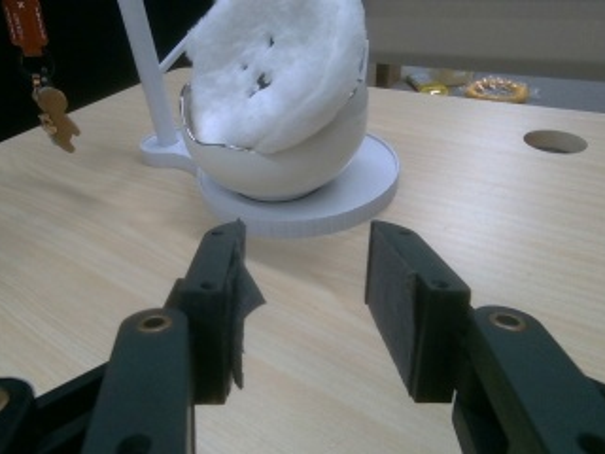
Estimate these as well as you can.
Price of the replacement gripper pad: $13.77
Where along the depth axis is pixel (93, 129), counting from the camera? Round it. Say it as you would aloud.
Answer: nineteen inches
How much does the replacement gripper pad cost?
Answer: $13.77
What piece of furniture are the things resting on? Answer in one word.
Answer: Table
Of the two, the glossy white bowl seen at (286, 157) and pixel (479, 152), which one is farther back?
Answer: pixel (479, 152)
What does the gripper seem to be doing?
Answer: Possibly approaching the white container
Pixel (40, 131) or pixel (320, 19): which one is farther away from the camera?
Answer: pixel (40, 131)
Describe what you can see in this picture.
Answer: A dark two-fingered gripper reaches over a light wood-grain table. Ahead of it, a white rounded container holding fluffy white material sits on a round pale base with an upright post. Small charms hang at the upper left, and there is a round hole in the tabletop on the right.
